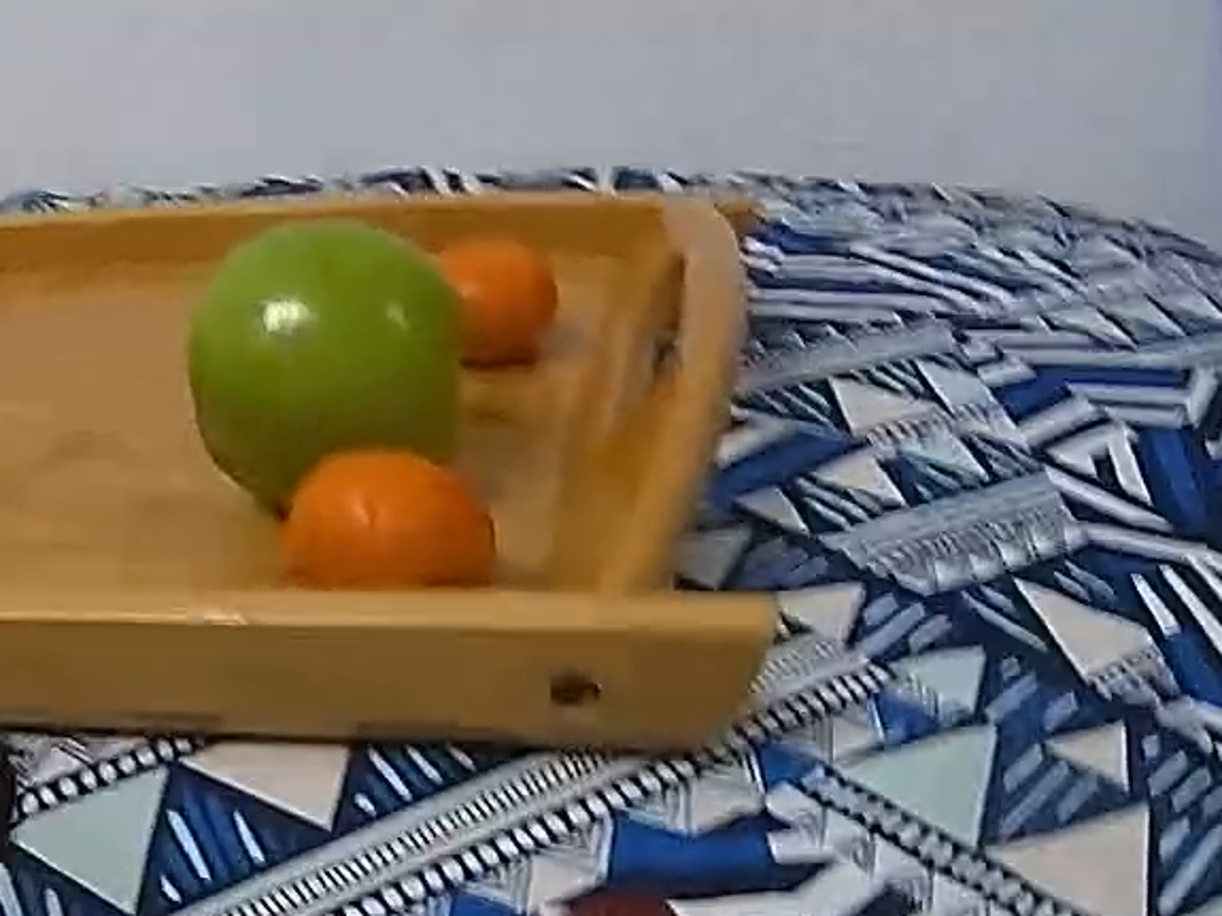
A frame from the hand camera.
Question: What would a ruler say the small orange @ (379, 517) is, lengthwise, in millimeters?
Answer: The maximum extent of the small orange @ (379, 517) is roughly 36 millimeters.

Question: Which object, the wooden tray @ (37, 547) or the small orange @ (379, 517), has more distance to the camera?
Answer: Seen from the camera, of the wooden tray @ (37, 547) and the small orange @ (379, 517) the further one is the wooden tray.

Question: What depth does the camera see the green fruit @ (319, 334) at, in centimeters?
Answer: The range from the camera to the green fruit @ (319, 334) is 29.5 centimeters.

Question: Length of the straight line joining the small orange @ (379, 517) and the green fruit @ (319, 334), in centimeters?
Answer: The small orange @ (379, 517) and the green fruit @ (319, 334) are 5.2 centimeters apart.

